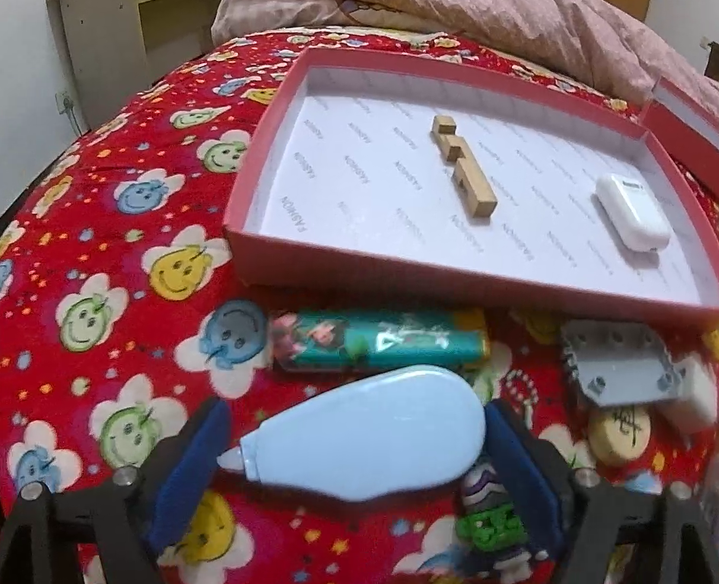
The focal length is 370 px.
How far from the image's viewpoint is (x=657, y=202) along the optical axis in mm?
206

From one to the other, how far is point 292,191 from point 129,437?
0.13m

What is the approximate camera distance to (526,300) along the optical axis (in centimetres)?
12.6

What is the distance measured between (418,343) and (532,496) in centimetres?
6.5

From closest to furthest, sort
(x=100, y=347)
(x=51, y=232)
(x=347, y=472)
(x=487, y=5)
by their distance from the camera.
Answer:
(x=347, y=472)
(x=100, y=347)
(x=51, y=232)
(x=487, y=5)

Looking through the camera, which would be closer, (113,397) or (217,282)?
(113,397)

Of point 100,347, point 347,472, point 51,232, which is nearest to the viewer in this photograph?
point 347,472

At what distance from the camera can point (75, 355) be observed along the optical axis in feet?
0.39

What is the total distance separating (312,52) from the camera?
0.20 m

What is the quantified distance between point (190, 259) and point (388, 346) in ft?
0.31

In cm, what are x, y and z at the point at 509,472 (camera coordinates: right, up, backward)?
(4.2, -5.0, -8.7)

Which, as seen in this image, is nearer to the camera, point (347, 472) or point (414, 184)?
point (347, 472)

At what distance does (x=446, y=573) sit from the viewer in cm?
9.2

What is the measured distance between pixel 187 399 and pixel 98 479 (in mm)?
50

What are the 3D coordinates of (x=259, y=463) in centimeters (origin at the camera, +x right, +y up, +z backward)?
(-2.9, -4.9, -9.4)

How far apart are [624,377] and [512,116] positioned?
7.80 inches

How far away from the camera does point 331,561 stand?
0.09 m

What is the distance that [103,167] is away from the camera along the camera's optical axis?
0.17 metres

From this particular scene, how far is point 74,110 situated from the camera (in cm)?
93.7

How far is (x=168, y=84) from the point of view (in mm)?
300

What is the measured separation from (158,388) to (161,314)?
0.03 meters

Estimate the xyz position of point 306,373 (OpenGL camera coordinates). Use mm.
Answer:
(-19, -29, -127)

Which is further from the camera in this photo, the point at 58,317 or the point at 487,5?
the point at 487,5
